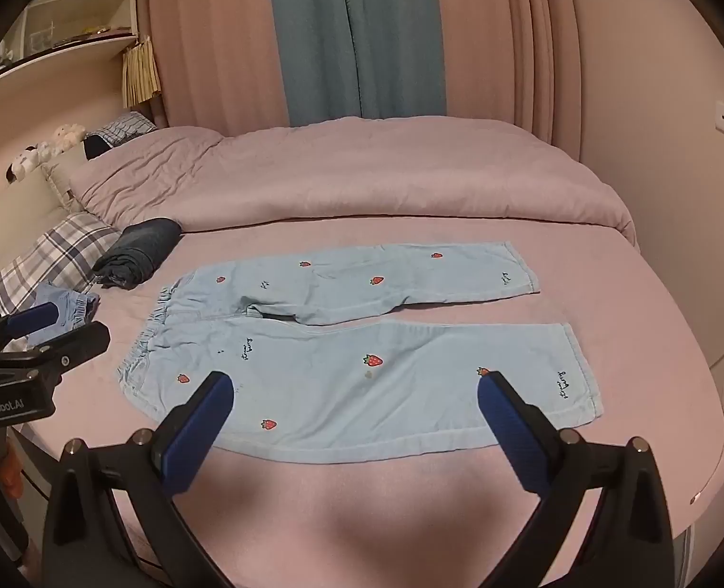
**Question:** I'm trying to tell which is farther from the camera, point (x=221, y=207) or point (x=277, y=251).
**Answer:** Point (x=221, y=207)

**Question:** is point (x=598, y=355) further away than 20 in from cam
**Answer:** No

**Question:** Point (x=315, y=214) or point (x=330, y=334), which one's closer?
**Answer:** Point (x=330, y=334)

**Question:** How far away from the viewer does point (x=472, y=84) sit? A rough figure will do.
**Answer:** About 38 in

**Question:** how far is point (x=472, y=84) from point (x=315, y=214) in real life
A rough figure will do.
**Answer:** About 39 in

